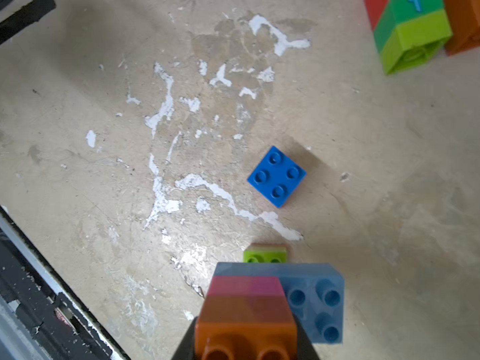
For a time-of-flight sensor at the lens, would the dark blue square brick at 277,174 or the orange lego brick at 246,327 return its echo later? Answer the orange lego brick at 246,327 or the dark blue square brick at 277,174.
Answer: The dark blue square brick
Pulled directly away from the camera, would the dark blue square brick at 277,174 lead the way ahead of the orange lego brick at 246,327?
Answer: Yes
